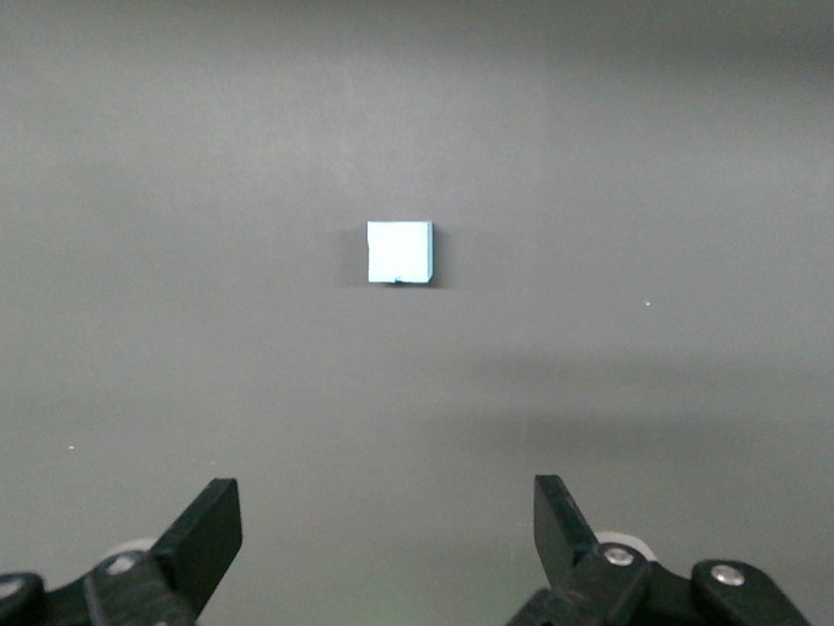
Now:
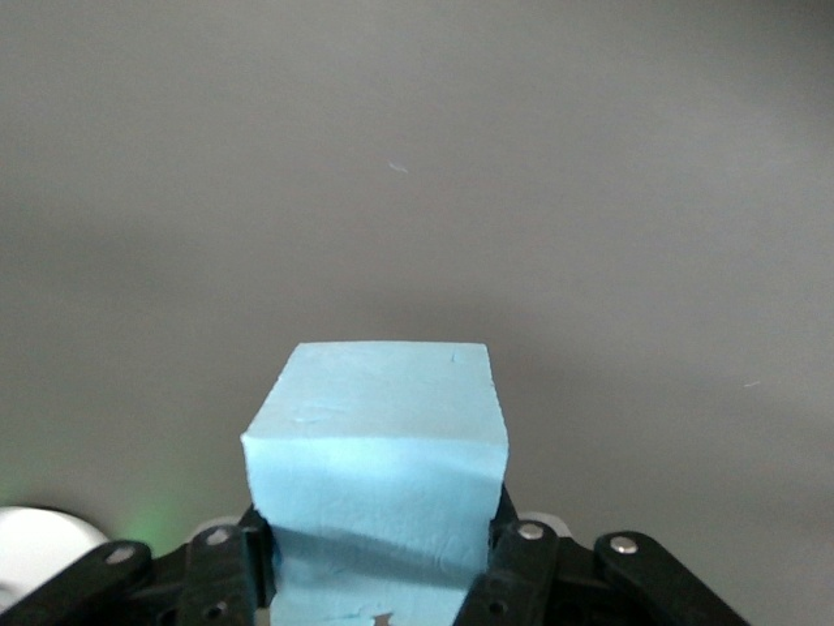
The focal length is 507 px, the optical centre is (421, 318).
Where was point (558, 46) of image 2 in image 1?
[751, 174]
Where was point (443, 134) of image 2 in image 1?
[680, 268]
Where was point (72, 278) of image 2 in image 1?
[419, 468]
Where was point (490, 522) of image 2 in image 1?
on the gripper
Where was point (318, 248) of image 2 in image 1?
[604, 385]
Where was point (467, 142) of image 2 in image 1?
[701, 267]
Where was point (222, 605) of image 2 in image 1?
on the gripper
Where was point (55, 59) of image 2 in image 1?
[387, 317]
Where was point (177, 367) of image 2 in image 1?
[511, 515]
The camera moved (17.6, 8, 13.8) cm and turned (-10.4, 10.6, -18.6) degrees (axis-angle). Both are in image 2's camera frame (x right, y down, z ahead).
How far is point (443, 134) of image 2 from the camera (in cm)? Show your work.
Match in image 1: (680, 268)
Lens distortion: small
Without the rotation = (680, 268) rotated by (10.4, -10.6, 18.6) degrees = (592, 248)
Shift in x = 592 - 443 = 149 px
Pixels from centre = 592 - 421 = 171 px
Depth = (focal length · move right - pixels from centre · move ahead) / shift = (507 · 17.6 - 171 · 13.8) / 149 = (8923.2 - 2359.8) / 149 = 6563.4 / 149 = 44.0 cm
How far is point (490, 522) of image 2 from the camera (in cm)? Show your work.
Match in image 1: it moves with the camera, so can't triangulate
Depth ≈ 12.3 cm
